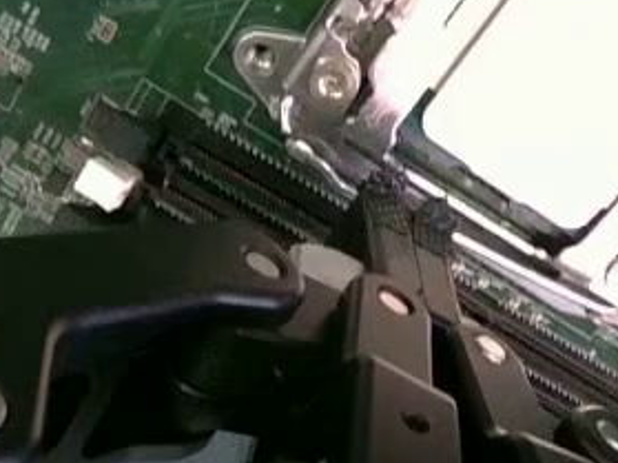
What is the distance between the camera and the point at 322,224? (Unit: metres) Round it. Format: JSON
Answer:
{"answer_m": 0.17}
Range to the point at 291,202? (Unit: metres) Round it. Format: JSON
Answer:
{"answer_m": 0.17}
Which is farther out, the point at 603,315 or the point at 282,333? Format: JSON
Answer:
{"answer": "point at 603,315"}
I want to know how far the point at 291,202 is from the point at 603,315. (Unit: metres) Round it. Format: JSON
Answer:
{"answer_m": 0.07}
